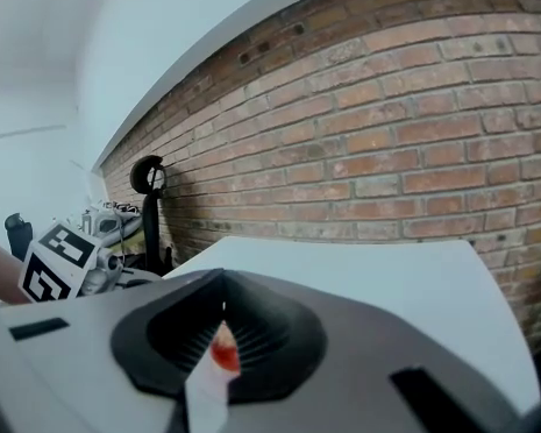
(1) Point <214, 177> is how far from the camera? (in cm) Tell me briefly.
Solution: Along the camera's viewing axis, point <214, 177> is 64 cm out.
(2) Relative to the camera, is point <132, 143> farther off than point <246, 41>?
Solution: yes
(3) What depth does the camera see point <104, 163> at? (in cm) Tell me briefly.
Solution: The camera is separated from point <104, 163> by 132 cm.
(4) What is the distance between the camera and point <328, 278>? (in cm) Tell me briefly.
Solution: Point <328, 278> lies at roughly 39 cm from the camera.
